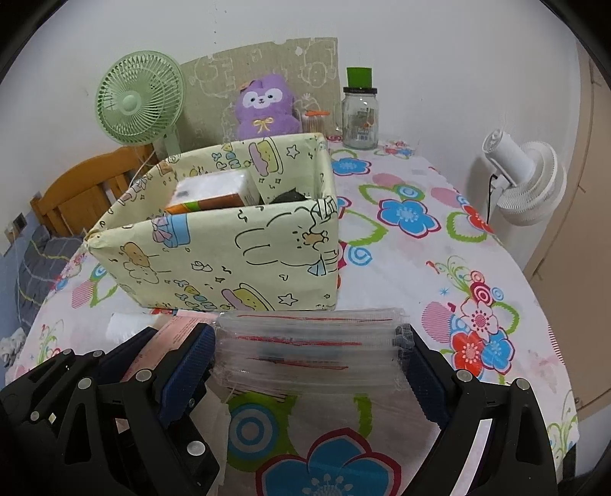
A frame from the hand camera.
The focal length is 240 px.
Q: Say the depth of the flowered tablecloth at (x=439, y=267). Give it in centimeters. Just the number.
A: 20.4
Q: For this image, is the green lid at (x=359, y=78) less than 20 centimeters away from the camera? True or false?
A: False.
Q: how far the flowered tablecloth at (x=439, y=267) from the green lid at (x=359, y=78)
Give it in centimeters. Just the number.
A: 39.9
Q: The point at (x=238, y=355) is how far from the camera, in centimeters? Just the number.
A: 10.6
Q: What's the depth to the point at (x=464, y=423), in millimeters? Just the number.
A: 42
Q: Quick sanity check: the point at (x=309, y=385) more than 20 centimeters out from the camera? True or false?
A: False.
